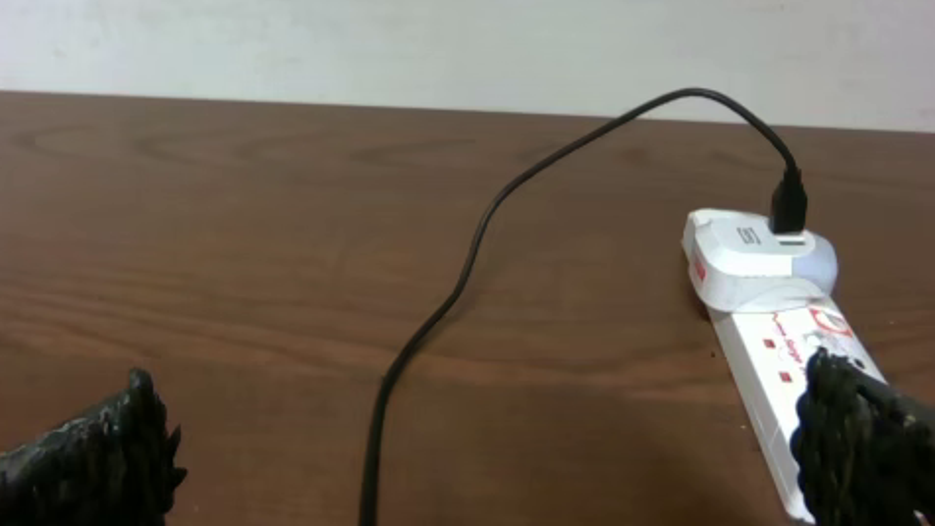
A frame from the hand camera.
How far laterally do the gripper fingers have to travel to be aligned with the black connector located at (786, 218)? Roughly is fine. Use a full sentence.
In the left-right direction, the black connector located at (786, 218) is displaced from the claw by 16 centimeters right.
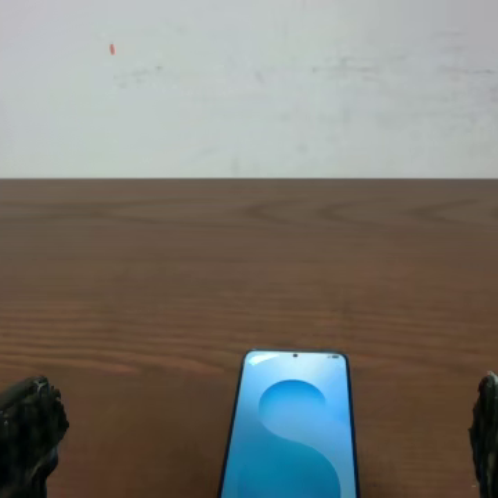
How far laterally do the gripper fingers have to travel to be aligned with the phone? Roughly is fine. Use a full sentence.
In the left-right direction, the phone is displaced from the claw by 1 centimeter right.
